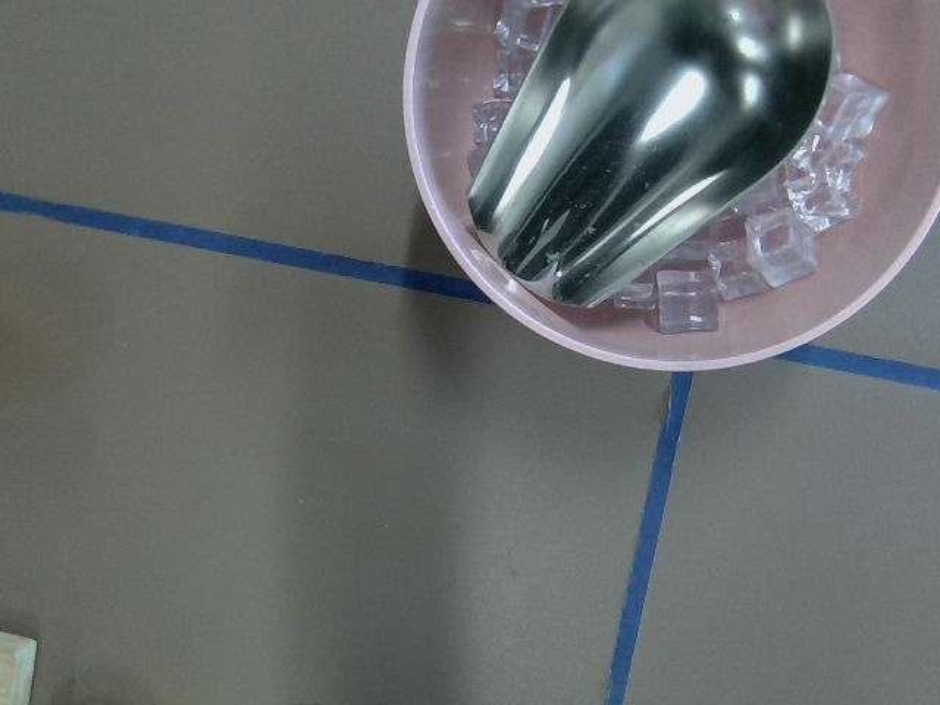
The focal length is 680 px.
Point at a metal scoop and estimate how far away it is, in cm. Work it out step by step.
Position in the image: (657, 109)
Edges: (534, 67), (752, 185)
Apparent span = √((752 − 534)² + (185 − 67)²) = 248 px
Actual span ≈ 9.4 cm
Depth = focal length × actual span / apparent span = 680 × 9.4 / 248 = 25.8 cm
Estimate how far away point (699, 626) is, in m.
0.347
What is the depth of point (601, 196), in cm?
27.2
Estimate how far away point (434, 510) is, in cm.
35.3
